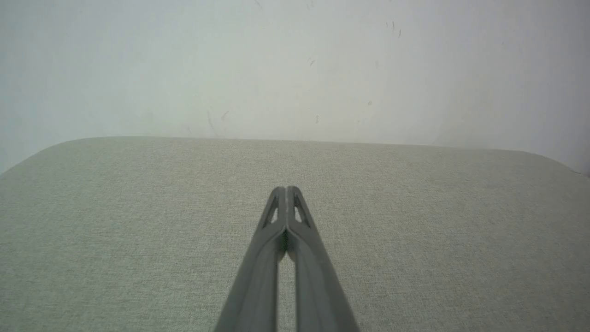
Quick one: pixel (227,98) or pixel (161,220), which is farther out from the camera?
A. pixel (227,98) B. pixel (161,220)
A. pixel (227,98)
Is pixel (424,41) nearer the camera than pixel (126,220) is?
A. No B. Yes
A. No
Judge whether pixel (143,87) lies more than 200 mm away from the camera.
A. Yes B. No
A. Yes
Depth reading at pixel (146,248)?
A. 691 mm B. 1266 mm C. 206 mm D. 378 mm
C. 206 mm
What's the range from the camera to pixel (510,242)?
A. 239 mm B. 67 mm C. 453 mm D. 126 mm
A. 239 mm
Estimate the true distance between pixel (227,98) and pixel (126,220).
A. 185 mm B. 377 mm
B. 377 mm
